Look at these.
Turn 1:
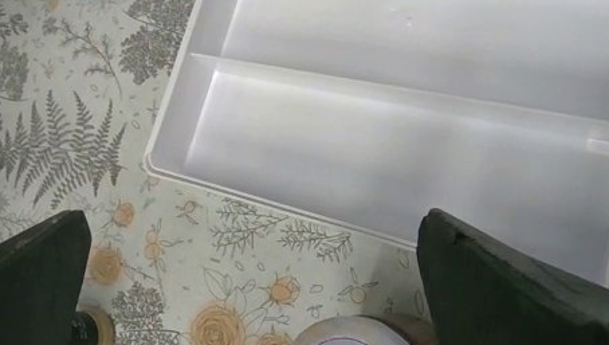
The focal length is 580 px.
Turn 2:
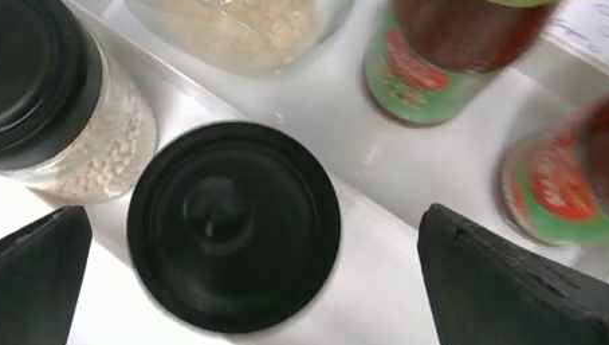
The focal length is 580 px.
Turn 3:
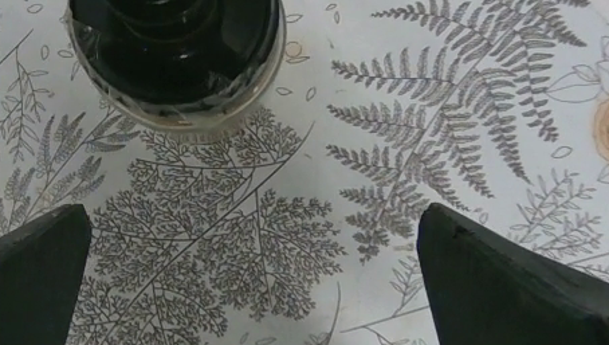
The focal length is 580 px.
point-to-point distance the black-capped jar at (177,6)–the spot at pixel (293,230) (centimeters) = 15
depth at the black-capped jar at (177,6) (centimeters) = 12
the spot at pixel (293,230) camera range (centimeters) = 26
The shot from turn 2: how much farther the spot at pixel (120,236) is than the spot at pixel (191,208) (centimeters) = 11
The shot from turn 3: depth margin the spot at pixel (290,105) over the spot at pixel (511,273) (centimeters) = 16
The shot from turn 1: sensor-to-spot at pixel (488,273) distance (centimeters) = 11
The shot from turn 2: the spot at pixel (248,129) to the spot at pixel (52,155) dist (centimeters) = 7
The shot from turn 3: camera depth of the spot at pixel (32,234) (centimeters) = 12
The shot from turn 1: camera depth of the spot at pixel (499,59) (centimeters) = 33
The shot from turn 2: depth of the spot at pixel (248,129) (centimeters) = 17
